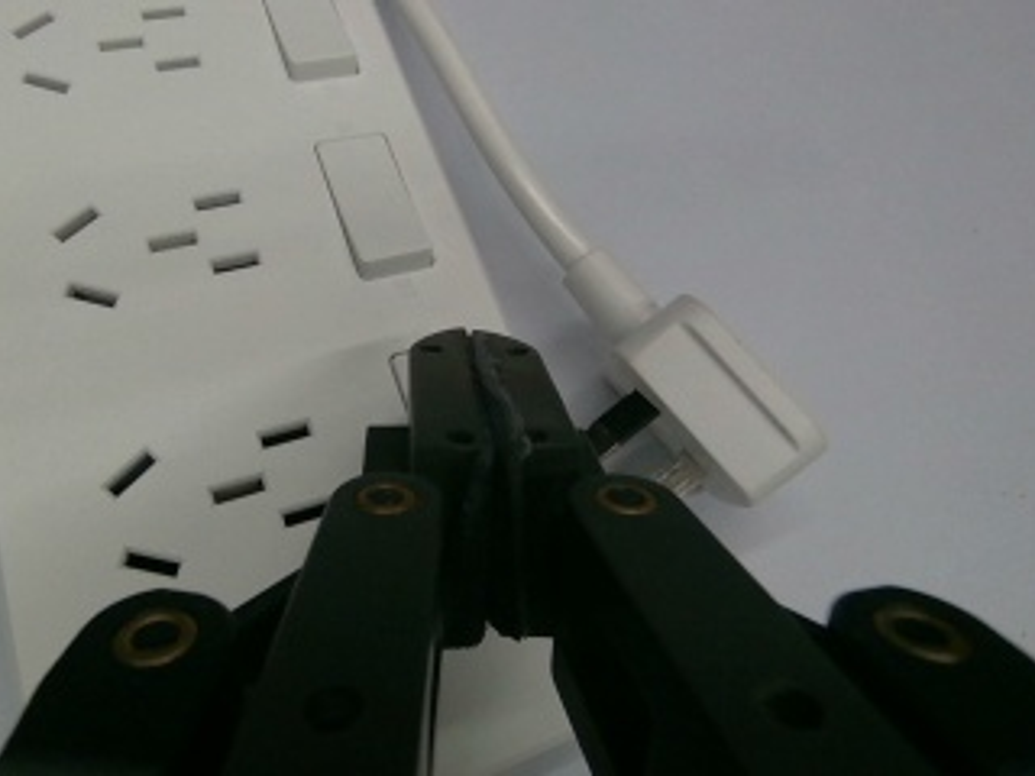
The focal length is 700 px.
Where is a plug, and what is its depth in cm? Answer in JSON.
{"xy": [732, 425], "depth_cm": 11.5}
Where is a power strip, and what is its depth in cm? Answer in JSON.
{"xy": [208, 234], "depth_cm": 12.0}
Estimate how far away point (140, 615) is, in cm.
6.1
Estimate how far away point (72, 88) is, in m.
0.126
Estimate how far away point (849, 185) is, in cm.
18.5
